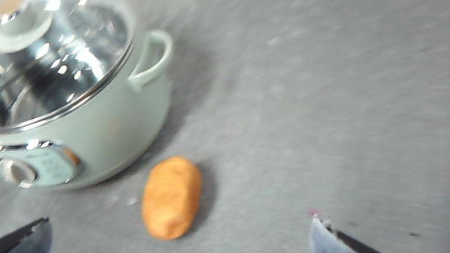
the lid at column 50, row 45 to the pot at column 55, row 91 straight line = 6.9 cm
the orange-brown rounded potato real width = 5.9 cm
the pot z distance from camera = 53.0 cm
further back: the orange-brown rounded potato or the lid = The lid
